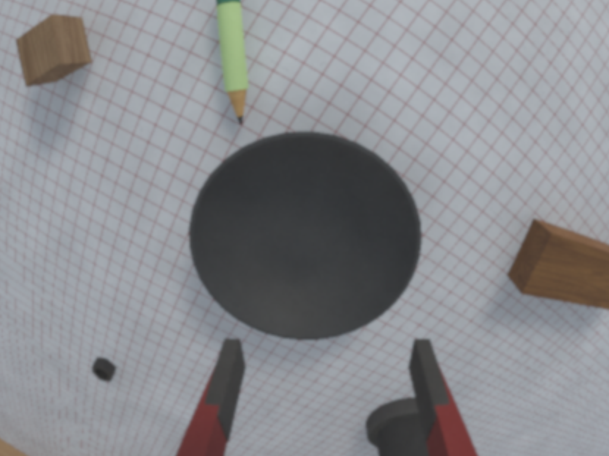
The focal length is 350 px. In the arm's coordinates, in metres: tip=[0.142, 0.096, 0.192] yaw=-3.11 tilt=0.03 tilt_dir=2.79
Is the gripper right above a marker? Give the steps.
Marker: pixel (232, 49)
Where the gripper would land: (321, 214)
Error right in the image ≈ -0.052 m
Error up in the image ≈ 0.117 m
Image right, in the arm's axes = (cos(yaw), sin(yaw)) = (cos(-3.11), sin(-3.11)) = (-1.000, -0.032)
Image up, in the arm's axes = (-sin(yaw), cos(yaw)) = (0.032, -1.000)
Move = error right * image right + error up * image up = -0.052 * (-1.000, -0.032) + 0.117 * (0.032, -1.000) = (0.056, -0.115) m
New position = tip + move = (0.142, 0.096) + (0.056, -0.115) = (0.198, -0.019) m
Distance to move = sqrt(0.056^2 + (-0.115)^2) = 0.128 m
Lined up (within 0.02 m)? 0.128 >= 0.02, so no
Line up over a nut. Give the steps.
Nut: pixel (106, 367)
Where the gripper would land: (321, 214)
Error right in the image ≈ -0.237 m
Error up in the image ≈ -0.164 m
Image right, in the arm's axes = (cos(yaw), sin(yaw)) = (cos(-3.11), sin(-3.11)) = (-1.000, -0.032)
Image up, in the arm's axes = (-sin(yaw), cos(yaw)) = (0.032, -1.000)
Move = error right * image right + error up * image up = -0.237 * (-1.000, -0.032) + (-0.164) * (0.032, -1.000) = (0.232, 0.172) m
New position = tip + move = (0.142, 0.096) + (0.232, 0.172) = (0.374, 0.268) m
Distance to move = sqrt(0.232^2 + 0.172^2) = 0.289 m
Lined up to begin with (within 0.02 m)? 0.289 >= 0.02, so no
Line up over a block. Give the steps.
Block: pixel (575, 269)
Where the gripper would land: (321, 214)
Error right in the image ≈ 0.216 m
Error up in the image ≈ -0.035 m
Image right, in the arm's axes = (cos(yaw), sin(yaw)) = (cos(-3.11), sin(-3.11)) = (-1.000, -0.032)
Image up, in the arm's axes = (-sin(yaw), cos(yaw)) = (0.032, -1.000)
Move = error right * image right + error up * image up = 0.216 * (-1.000, -0.032) + (-0.035) * (0.032, -1.000) = (-0.217, 0.028) m
New position = tip + move = (0.142, 0.096) + (-0.217, 0.028) = (-0.075, 0.124) m
Distance to move = sqrt((-0.217)^2 + 0.028^2) = 0.219 m
Lined up to begin with (within 0.02 m)? 0.219 >= 0.02, so no
